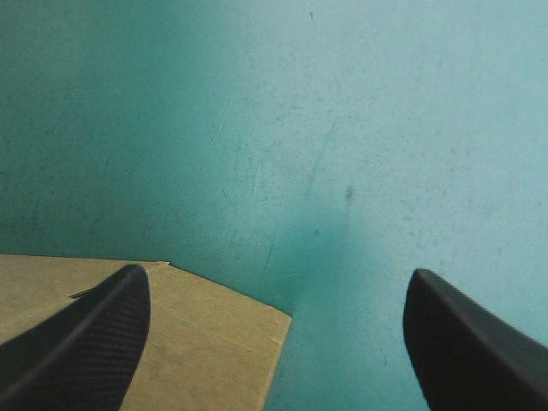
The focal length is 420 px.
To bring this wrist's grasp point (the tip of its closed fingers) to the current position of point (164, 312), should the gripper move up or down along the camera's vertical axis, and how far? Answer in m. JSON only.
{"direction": "down", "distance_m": 0.039}

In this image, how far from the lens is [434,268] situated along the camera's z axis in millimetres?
307

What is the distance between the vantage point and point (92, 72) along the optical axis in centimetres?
35.0

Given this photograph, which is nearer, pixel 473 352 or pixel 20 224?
pixel 473 352

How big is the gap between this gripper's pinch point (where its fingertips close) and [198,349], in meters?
0.104

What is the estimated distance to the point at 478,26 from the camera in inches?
12.62

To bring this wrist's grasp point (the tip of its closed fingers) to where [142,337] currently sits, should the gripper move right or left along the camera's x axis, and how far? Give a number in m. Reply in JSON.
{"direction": "left", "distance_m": 0.037}

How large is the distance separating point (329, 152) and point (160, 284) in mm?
154

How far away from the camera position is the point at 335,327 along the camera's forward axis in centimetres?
31.1

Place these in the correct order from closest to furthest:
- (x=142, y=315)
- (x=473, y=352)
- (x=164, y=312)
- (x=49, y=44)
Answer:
(x=473, y=352) < (x=142, y=315) < (x=164, y=312) < (x=49, y=44)

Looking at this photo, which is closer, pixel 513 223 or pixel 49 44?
pixel 513 223

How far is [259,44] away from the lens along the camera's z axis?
0.337 metres

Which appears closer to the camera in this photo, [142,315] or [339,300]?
[142,315]

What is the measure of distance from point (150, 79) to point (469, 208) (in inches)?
10.43

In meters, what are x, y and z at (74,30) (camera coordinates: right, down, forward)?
(-0.164, -0.129, 0.354)

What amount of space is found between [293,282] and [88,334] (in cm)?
24.1

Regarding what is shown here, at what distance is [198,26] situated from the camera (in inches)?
13.52

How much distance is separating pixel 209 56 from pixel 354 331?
0.787ft

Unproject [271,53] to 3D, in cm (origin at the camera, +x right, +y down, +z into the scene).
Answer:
(-0.1, -10.5, 33.5)

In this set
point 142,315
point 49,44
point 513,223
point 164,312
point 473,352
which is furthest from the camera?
point 49,44

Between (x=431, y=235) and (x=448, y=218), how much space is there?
0.058 ft

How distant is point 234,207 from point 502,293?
0.663 ft

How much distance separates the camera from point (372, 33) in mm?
328

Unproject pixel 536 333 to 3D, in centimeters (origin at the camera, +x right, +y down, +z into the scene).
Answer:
(18.3, 10.3, 29.6)

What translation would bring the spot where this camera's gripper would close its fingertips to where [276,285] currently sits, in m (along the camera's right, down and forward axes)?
(0.001, 0.043, 0.196)

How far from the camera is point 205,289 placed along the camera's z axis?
0.983 feet

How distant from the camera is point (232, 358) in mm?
209
